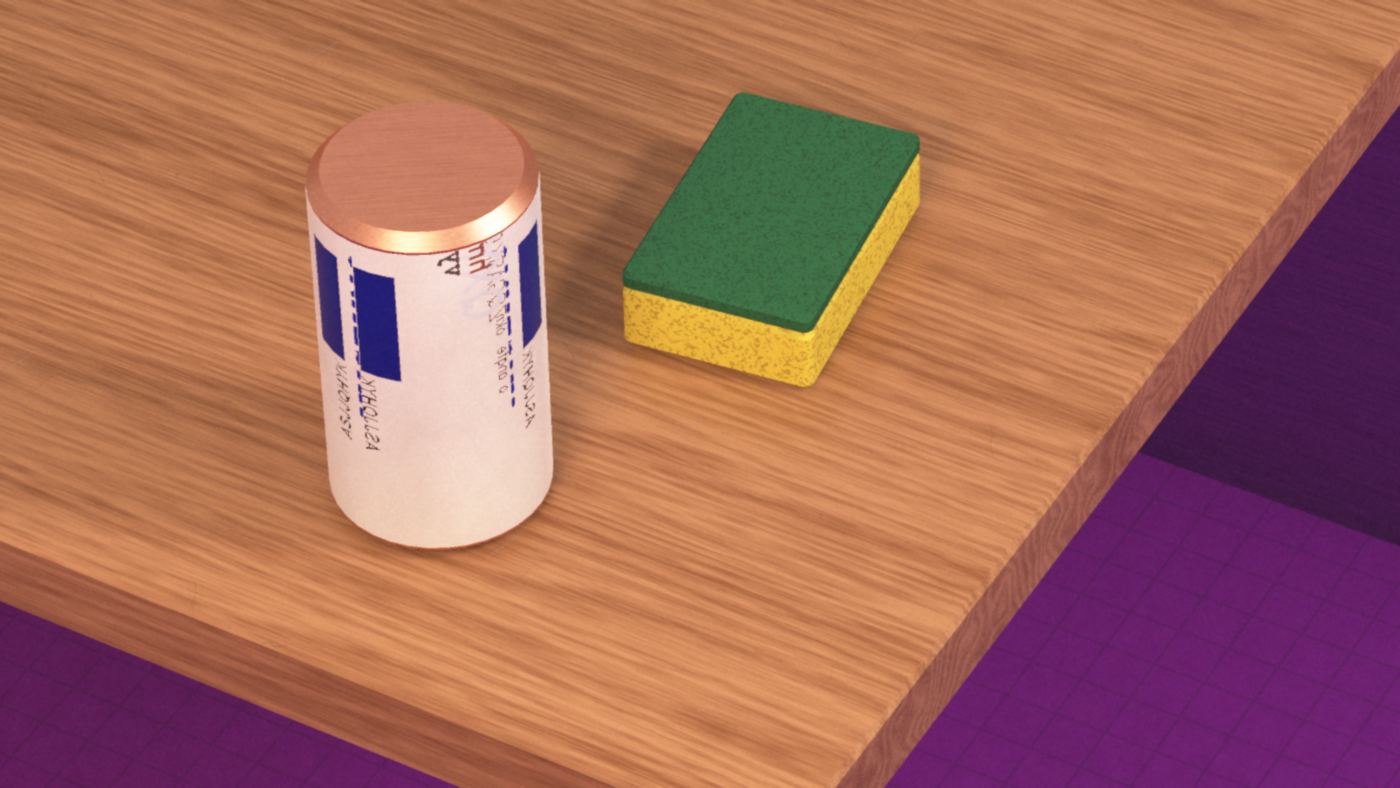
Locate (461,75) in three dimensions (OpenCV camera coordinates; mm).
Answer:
(-76, -102, 1872)

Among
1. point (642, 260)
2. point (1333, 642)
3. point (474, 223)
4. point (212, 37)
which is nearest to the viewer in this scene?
point (474, 223)

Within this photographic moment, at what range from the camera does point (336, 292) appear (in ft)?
5.41

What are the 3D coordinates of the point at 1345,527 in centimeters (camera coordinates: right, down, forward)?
(28.6, 5.9, 259.1)

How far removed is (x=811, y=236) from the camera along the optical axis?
1766mm

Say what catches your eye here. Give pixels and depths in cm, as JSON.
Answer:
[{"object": "can", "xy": [431, 324], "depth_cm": 164.3}]

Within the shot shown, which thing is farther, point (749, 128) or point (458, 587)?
point (749, 128)

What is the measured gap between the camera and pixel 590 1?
190.0 cm

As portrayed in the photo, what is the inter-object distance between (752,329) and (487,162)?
5.25 inches

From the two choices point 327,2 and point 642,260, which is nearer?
point 642,260

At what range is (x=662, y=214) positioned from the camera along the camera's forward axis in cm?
177.5

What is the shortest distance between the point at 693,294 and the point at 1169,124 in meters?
0.19

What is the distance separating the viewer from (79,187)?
1.83m

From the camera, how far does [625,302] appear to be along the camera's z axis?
5.782 feet

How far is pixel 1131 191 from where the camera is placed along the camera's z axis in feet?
5.98

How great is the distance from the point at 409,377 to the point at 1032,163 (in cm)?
26.6

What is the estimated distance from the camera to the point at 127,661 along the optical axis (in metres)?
2.54

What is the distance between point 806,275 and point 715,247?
3.0 centimetres
